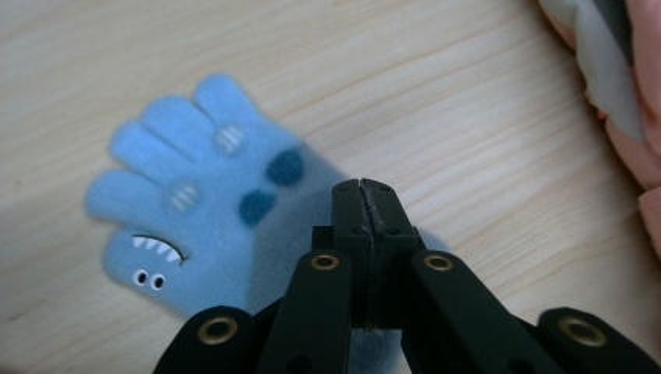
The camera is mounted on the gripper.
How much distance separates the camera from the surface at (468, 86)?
~14.8 cm.
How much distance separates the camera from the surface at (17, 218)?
~13.1 cm.
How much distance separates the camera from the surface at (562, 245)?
~11.9 cm.
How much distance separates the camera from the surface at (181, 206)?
~13.0 cm.
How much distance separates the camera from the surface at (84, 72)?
~15.9 cm.
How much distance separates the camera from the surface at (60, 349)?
~11.1 cm.
